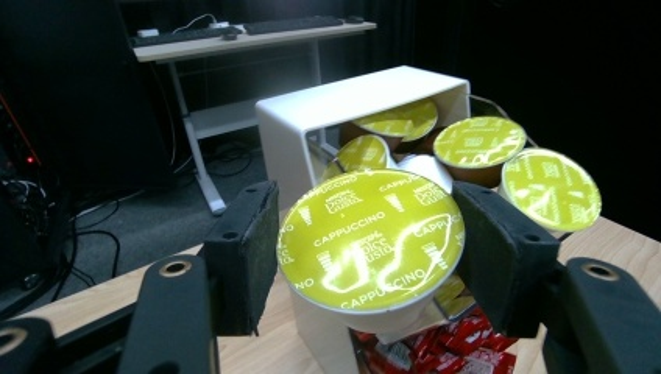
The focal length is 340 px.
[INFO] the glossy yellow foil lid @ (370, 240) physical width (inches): 1.9
